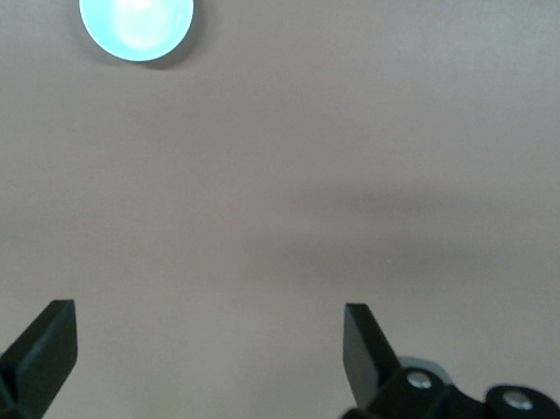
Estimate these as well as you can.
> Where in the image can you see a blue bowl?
[137, 2]
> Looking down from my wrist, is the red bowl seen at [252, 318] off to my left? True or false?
can't see any red bowl
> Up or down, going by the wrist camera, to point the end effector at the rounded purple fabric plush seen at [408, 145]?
not in view
